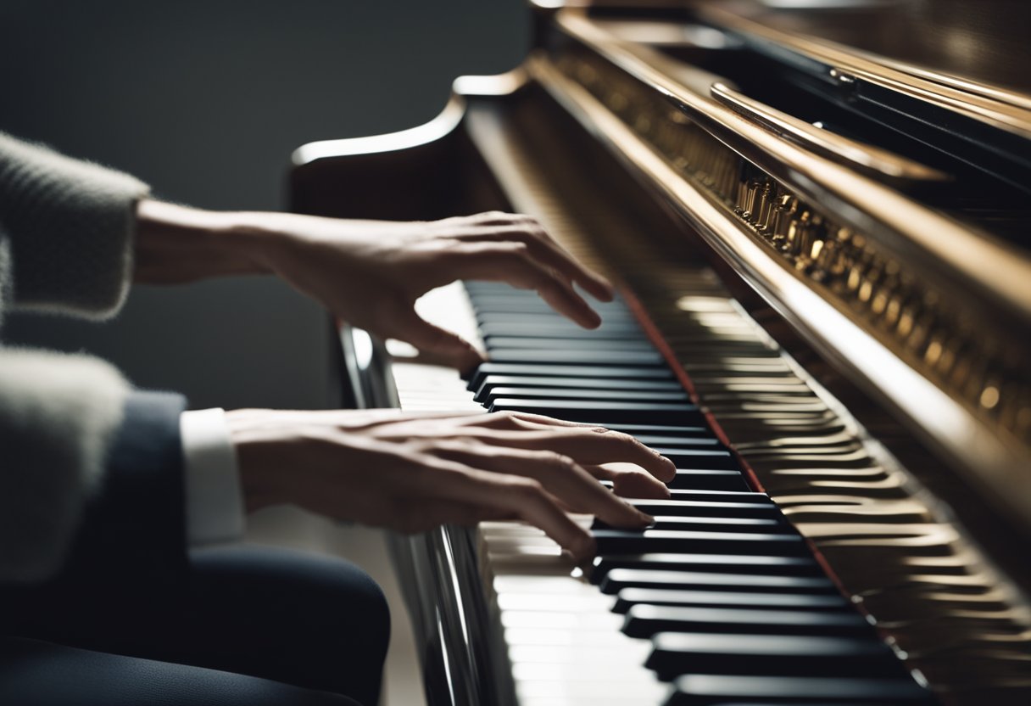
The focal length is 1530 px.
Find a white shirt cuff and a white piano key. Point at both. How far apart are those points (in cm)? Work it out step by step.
White shirt cuff: pixel (210, 479), depth ≈ 62.5 cm
White piano key: pixel (582, 653), depth ≈ 59.3 cm
Difference in the image plane ≈ 16.4 cm
Depth difference = 62.5 - 59.3 = 3.2 cm
Total distance = √(difference in the image plane² + depth difference²) = √(16.4² + 3.2²) = 16.7 cm
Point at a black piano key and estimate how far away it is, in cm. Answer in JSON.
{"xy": [770, 656], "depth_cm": 58.5}
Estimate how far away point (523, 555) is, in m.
0.661
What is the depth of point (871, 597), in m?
0.631
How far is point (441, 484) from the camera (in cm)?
62.7
